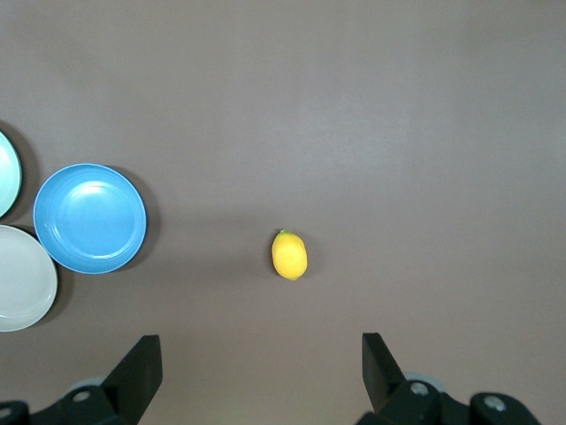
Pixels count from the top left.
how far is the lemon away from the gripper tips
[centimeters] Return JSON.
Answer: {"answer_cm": 41.0}
